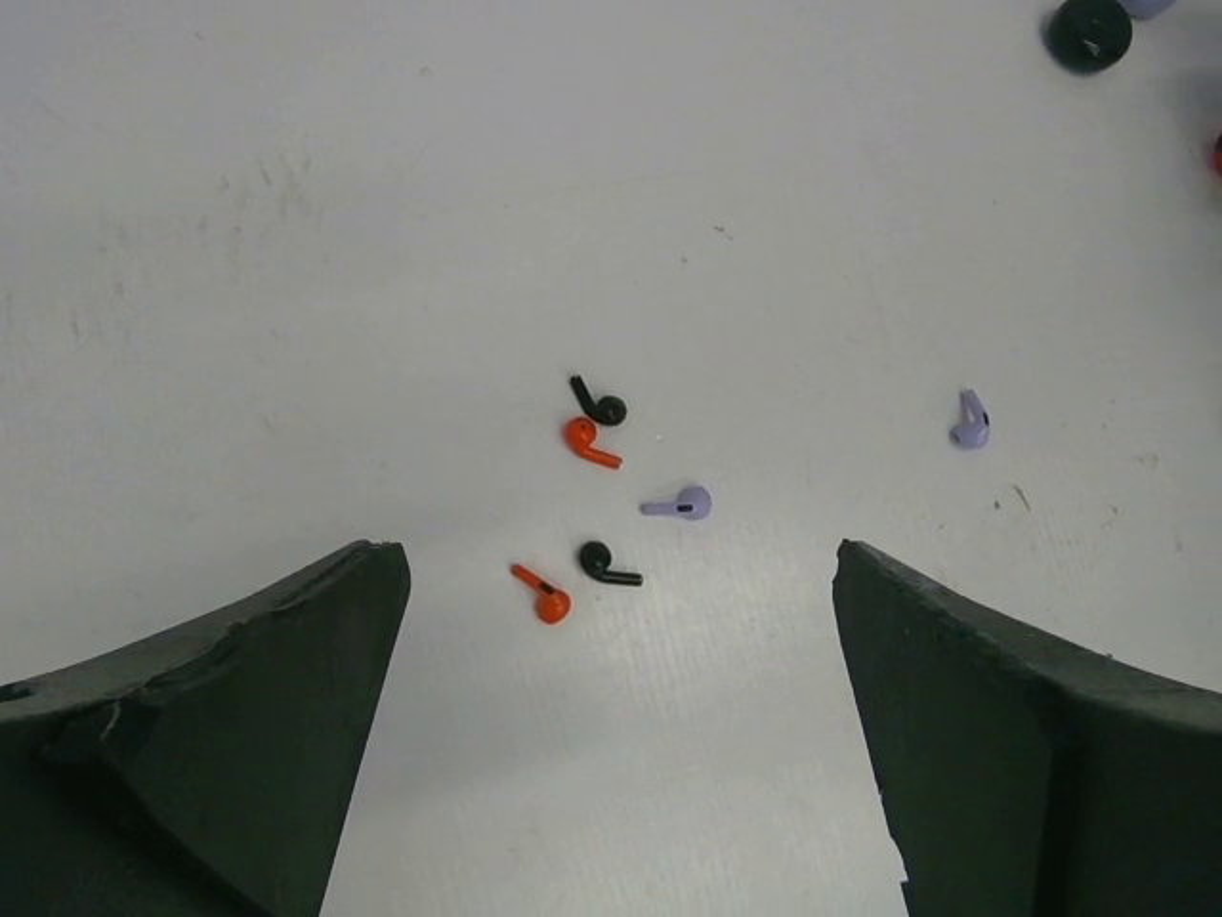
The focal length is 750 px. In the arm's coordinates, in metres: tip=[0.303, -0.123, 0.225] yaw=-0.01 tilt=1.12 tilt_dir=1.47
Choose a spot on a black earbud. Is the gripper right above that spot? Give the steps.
Black earbud: at (596, 554)
Spot straight below the gripper: (537, 605)
Gap right in the picture ≈ 0.027 m
Gap up in the picture ≈ 0.024 m
Picture right, in the arm's axes = (cos(yaw), sin(yaw)) = (cos(-0.01), sin(-0.01)) = (1.000, -0.010)
Picture up, in the arm's axes = (-sin(yaw), cos(yaw)) = (0.010, 1.000)
Move = gap right × picture right + gap up × picture up = 0.027 × (1.000, -0.010) + 0.024 × (0.010, 1.000) = (0.027, 0.024) m
Goal = tip + move = (0.303, -0.123) + (0.027, 0.024) = (0.330, -0.099) m
Length of the move = √(0.027² + 0.024²) = 0.036 m
Lined up (within 0.02 m)? 0.036 ≥ 0.02, so no
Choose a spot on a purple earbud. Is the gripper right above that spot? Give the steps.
Purple earbud: at (969, 434)
Spot straight below the gripper: (537, 605)
Gap right in the picture ≈ 0.223 m
Gap up in the picture ≈ 0.092 m
Picture right, in the arm's axes = (cos(yaw), sin(yaw)) = (cos(-0.01), sin(-0.01)) = (1.000, -0.010)
Picture up, in the arm's axes = (-sin(yaw), cos(yaw)) = (0.010, 1.000)
Move = gap right × picture right + gap up × picture up = 0.223 × (1.000, -0.010) + 0.092 × (0.010, 1.000) = (0.224, 0.090) m
Goal = tip + move = (0.303, -0.123) + (0.224, 0.090) = (0.527, -0.033) m
Length of the move = √(0.224² + 0.090²) = 0.241 m
Lined up (within 0.02 m)? 0.241 ≥ 0.02, so no
